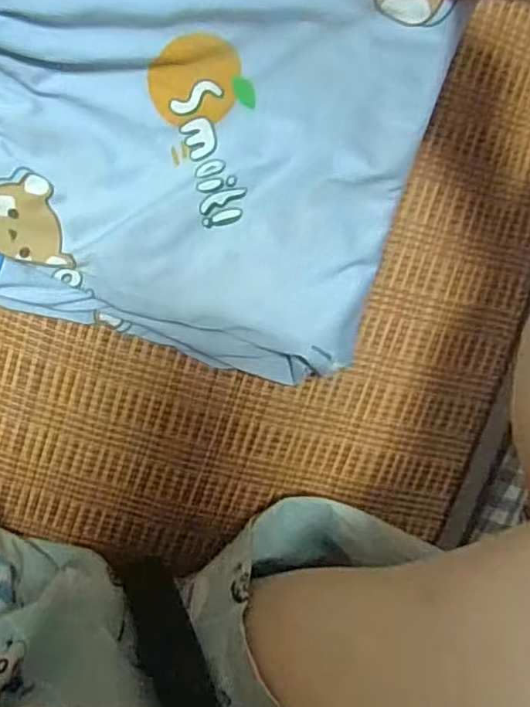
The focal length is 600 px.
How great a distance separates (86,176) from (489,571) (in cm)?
28.9

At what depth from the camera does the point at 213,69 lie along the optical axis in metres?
0.342

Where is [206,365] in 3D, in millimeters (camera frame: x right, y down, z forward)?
(-42, 6, 408)

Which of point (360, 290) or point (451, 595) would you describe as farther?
point (360, 290)

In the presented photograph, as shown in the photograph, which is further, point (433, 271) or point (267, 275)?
point (433, 271)

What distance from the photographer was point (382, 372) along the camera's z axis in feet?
1.451

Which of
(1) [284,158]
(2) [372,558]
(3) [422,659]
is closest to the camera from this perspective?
(3) [422,659]

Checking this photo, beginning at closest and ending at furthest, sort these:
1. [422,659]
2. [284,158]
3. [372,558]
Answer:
[422,659]
[284,158]
[372,558]

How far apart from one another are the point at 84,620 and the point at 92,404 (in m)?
0.131

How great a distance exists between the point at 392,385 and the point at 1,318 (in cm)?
27.2

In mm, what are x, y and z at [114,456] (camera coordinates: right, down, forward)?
(-107, 70, 414)

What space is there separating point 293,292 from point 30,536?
254 mm

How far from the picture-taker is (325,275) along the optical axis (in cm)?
39.2

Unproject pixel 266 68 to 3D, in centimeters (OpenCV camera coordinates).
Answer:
(-0.1, -16.6, 34.4)

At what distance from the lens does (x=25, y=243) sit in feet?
1.117

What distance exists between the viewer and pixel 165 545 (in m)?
0.439

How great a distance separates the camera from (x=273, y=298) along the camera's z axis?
0.392 m

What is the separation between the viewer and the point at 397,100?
0.348 meters

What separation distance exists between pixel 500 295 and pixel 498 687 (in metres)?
0.276

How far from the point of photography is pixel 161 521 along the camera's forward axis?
43.2cm

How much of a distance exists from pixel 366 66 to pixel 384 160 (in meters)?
0.055

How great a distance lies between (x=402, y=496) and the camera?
46.8 cm
